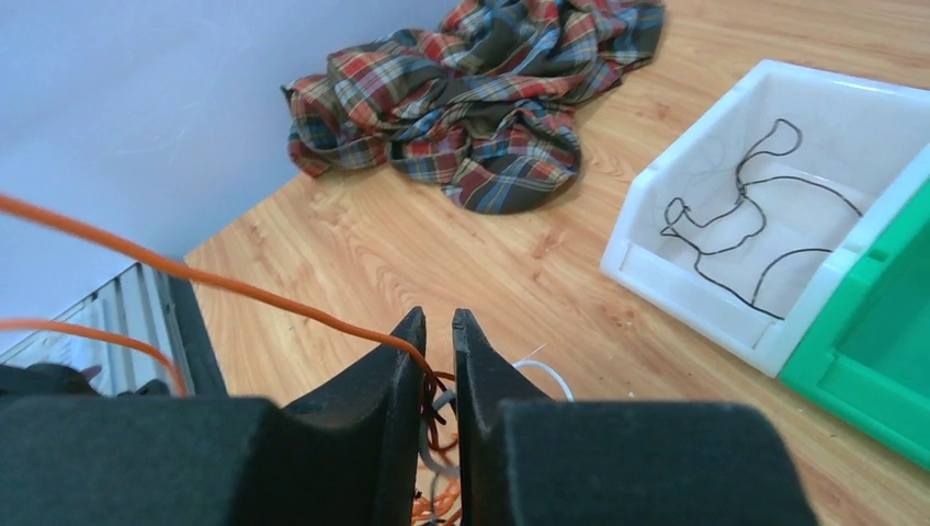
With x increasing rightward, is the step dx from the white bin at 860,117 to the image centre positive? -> no
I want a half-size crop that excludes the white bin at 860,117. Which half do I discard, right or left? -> right
